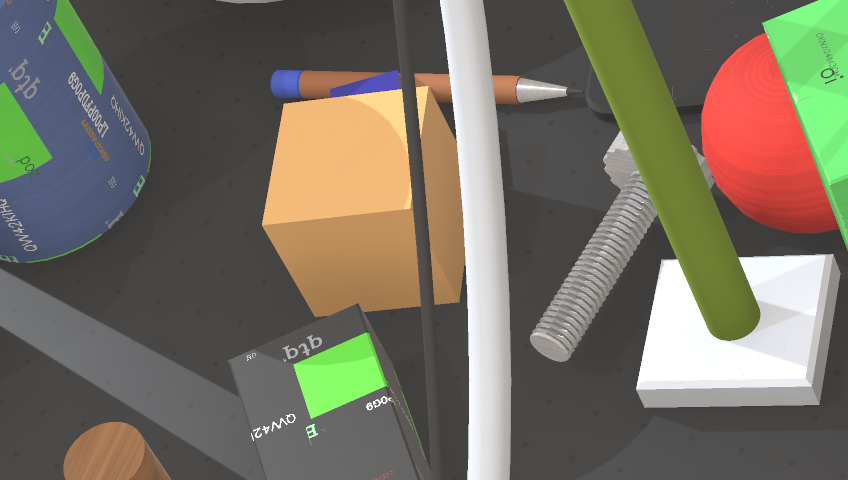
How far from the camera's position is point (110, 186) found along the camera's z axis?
130.6 centimetres

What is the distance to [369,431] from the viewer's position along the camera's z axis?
1.171 metres

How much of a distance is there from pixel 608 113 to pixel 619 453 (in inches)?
5.83

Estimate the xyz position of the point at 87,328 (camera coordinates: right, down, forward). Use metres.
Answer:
(-0.126, 0.033, 1.295)

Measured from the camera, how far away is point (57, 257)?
132.3 cm

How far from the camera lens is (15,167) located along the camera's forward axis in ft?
4.183

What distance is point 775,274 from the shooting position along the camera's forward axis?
1.187 metres

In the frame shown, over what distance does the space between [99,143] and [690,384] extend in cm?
25.9

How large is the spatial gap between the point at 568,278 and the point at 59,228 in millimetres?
214

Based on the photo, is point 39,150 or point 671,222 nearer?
point 671,222

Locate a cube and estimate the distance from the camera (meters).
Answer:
(363, 202), 1.213 meters

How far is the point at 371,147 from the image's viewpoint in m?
1.227

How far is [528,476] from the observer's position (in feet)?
3.895

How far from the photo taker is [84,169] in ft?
4.239

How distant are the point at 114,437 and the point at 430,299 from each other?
264mm

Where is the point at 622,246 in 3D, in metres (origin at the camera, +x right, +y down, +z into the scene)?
(0.069, 0.002, 1.205)

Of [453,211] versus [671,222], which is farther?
[453,211]

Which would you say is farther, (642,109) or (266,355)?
(266,355)
